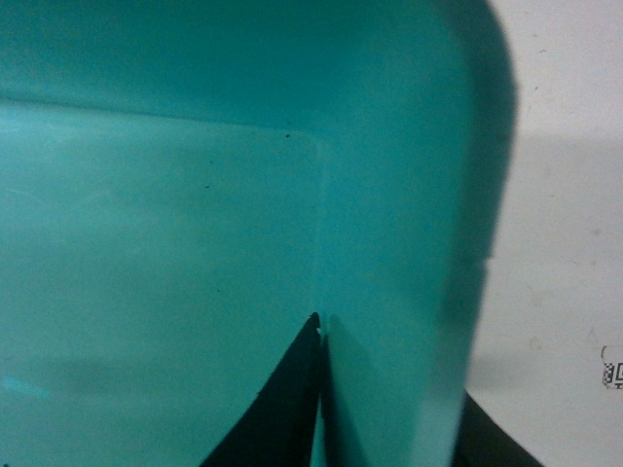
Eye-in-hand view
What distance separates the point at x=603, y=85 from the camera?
Around 11.9 cm

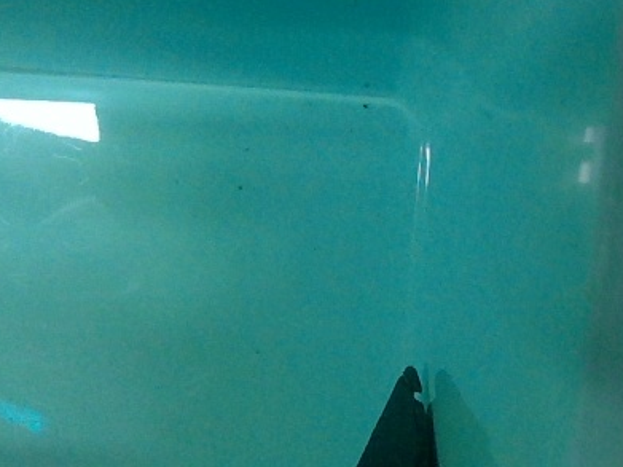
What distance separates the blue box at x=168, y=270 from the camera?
Around 14.2 cm

